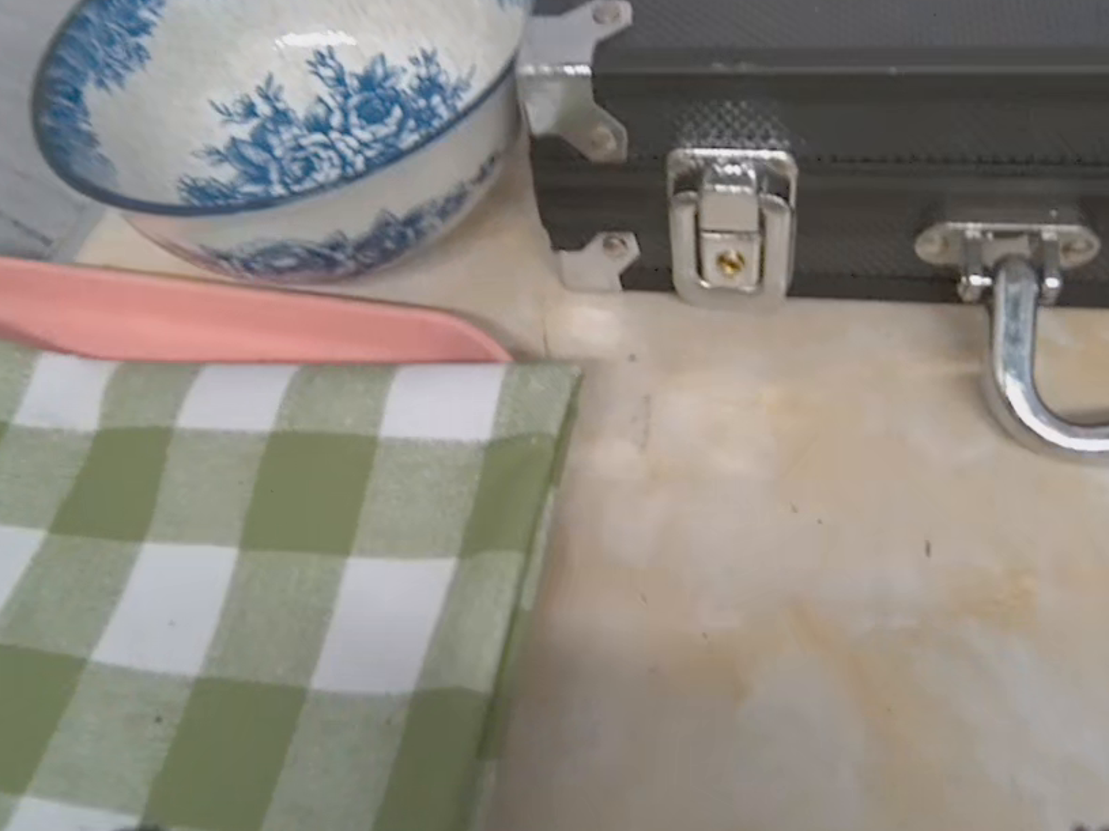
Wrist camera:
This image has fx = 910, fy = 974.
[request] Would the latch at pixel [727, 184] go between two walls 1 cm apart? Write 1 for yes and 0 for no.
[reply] 0
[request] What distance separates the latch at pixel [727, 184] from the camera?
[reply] The depth is 17 cm.
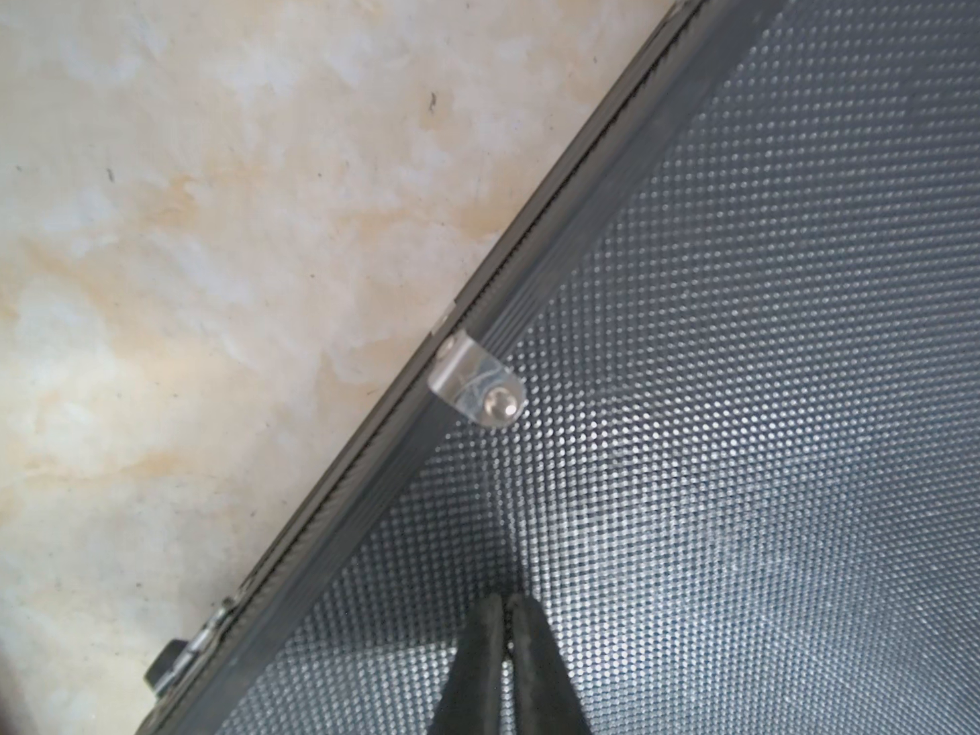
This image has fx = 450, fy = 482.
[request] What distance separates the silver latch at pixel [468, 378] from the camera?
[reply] The depth is 8 cm.
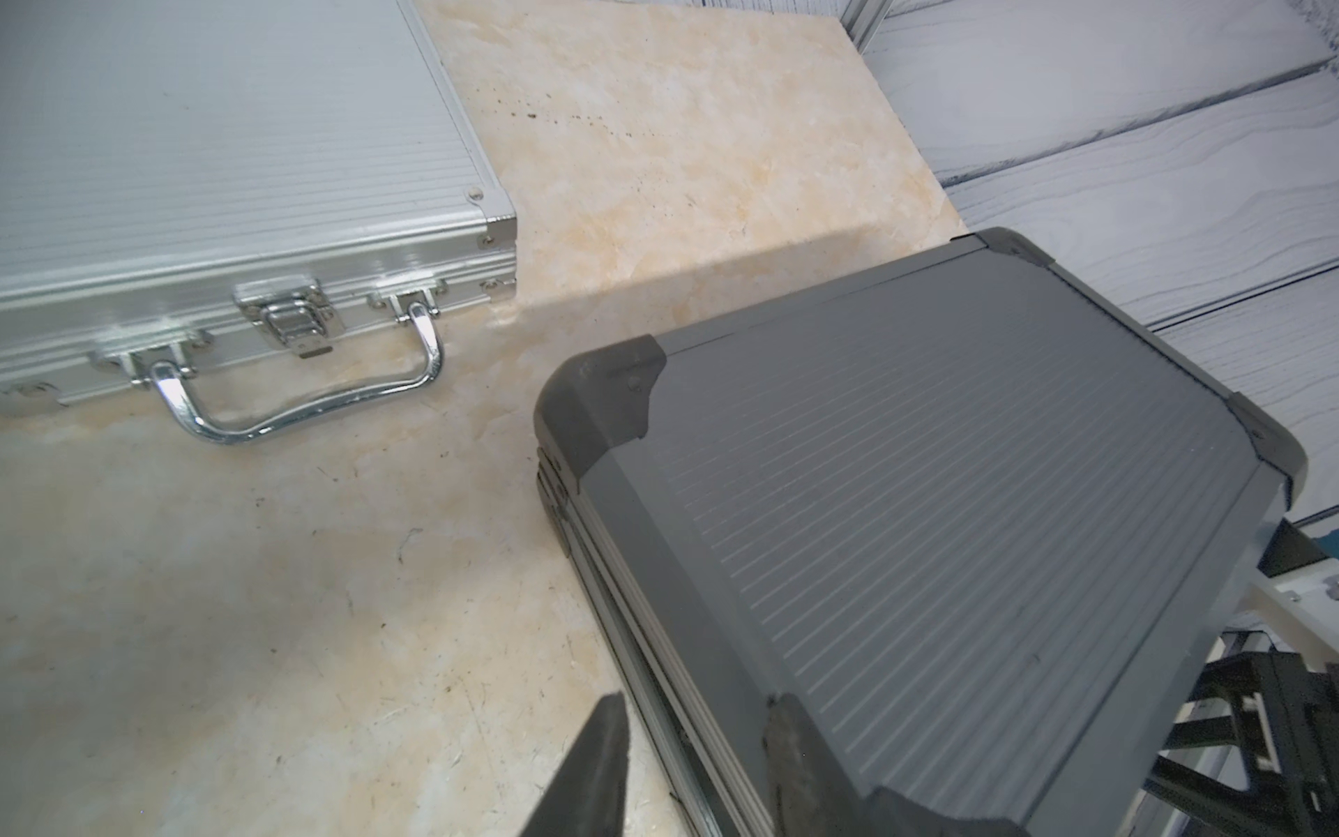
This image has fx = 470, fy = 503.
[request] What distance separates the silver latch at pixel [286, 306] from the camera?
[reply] The depth is 20 cm.
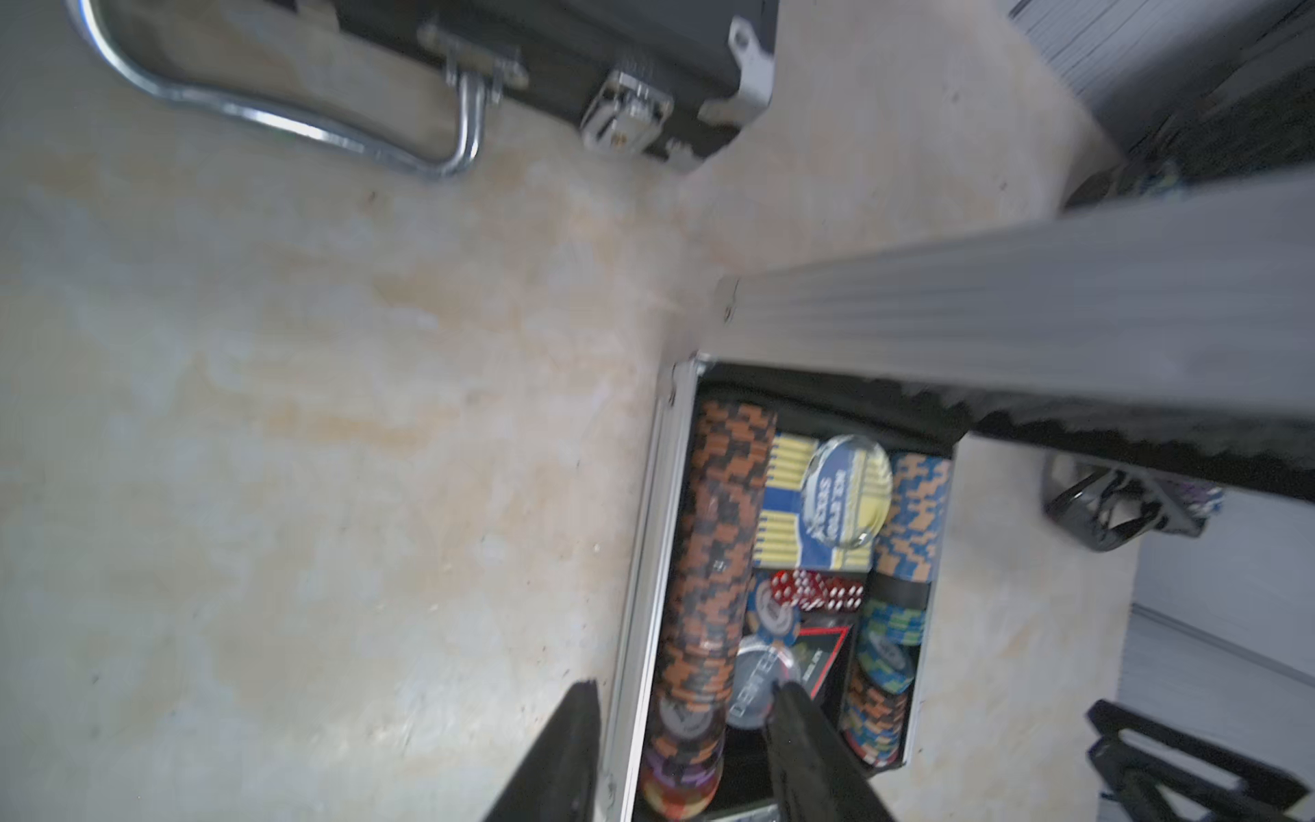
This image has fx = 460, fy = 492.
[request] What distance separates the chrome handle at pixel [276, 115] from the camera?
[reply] The depth is 15 cm.
